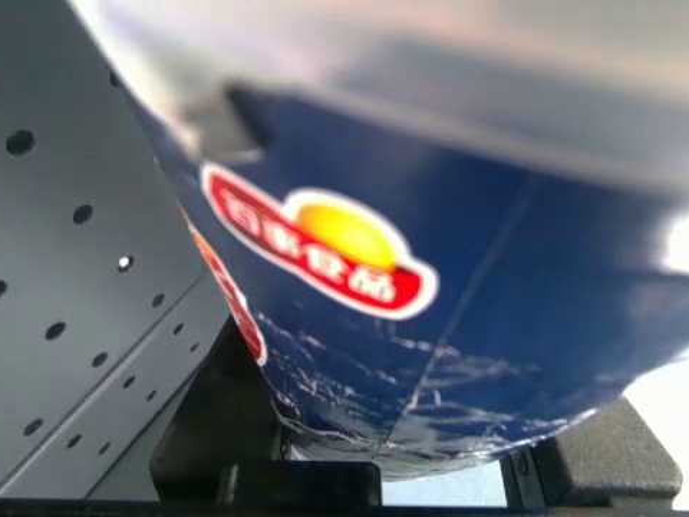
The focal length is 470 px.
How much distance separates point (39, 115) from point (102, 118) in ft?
0.045

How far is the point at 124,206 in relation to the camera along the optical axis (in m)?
0.119

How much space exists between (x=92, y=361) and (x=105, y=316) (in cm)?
1.7

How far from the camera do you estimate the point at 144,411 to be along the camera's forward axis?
0.600ft

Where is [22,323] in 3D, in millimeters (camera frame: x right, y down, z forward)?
(-77, 16, 111)

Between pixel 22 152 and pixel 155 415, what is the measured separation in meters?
0.135

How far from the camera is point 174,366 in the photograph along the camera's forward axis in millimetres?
186

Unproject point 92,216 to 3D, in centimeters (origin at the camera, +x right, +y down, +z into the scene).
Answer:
(-6.0, -1.0, 11.3)

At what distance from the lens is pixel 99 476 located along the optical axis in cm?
17.9

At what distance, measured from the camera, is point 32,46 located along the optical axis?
0.087 m

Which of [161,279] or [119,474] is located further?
[119,474]

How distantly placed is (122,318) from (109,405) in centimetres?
3.9

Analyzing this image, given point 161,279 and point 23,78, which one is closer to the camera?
point 23,78

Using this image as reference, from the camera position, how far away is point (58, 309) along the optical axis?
0.119m

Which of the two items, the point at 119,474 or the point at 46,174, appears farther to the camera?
the point at 119,474

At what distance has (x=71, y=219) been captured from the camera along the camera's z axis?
0.108 m

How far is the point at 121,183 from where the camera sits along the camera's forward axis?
0.115 m

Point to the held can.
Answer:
(464, 287)
